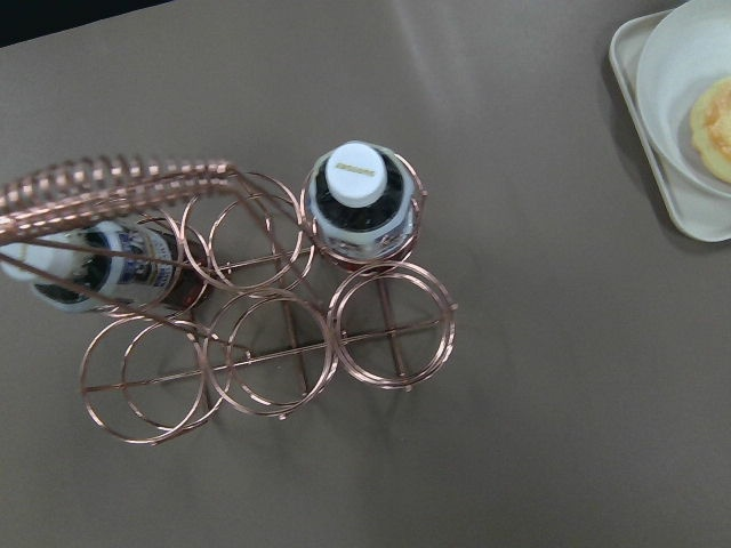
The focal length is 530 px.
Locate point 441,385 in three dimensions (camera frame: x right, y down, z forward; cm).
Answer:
(6.6, 9.5, 46.4)

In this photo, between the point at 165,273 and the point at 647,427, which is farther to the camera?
the point at 647,427

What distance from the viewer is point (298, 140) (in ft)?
1.641

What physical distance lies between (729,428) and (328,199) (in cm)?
40.2

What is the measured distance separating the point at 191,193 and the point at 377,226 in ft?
0.503

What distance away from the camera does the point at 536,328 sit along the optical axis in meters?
0.468

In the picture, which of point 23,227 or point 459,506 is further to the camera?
point 459,506

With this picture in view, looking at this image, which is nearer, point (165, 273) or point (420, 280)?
point (165, 273)

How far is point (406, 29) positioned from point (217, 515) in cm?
47.8

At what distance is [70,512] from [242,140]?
1.196ft

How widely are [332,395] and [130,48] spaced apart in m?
0.389

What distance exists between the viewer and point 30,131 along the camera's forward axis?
20.13 inches

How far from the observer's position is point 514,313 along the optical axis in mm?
470

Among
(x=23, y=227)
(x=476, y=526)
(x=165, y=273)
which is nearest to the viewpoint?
(x=23, y=227)

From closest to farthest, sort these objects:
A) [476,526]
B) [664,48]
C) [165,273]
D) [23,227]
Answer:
[23,227] < [165,273] < [476,526] < [664,48]

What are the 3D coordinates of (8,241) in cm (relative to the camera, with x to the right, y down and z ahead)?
(-10.5, -1.1, 15.6)

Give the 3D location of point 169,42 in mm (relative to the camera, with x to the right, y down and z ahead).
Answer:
(-192, -230, 520)

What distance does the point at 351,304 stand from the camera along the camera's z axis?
18.77 inches

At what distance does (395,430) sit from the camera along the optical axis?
1.510 ft

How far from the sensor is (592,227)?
1.567 feet

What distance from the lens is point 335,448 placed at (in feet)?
1.510

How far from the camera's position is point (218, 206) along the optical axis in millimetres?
494

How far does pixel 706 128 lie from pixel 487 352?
270 mm
